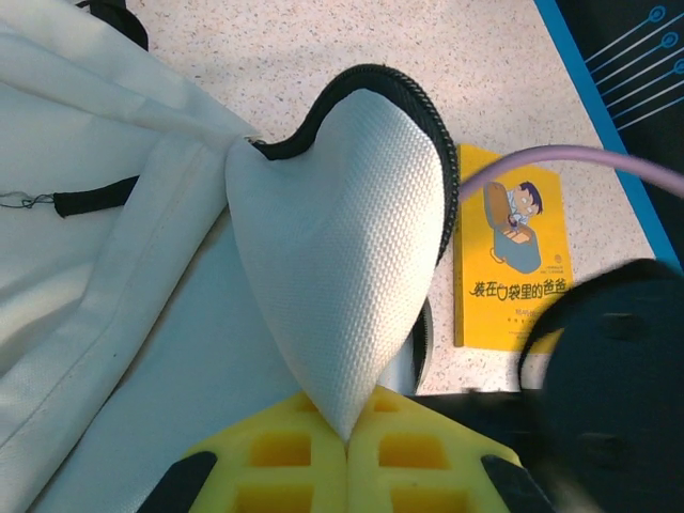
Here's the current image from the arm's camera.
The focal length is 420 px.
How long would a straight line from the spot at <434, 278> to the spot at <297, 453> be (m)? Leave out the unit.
0.340

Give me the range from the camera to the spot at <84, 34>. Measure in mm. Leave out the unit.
282

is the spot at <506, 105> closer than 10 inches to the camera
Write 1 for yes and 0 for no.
0

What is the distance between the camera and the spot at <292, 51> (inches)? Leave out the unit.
15.3

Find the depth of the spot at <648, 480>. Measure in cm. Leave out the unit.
7.9

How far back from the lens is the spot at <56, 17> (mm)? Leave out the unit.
277

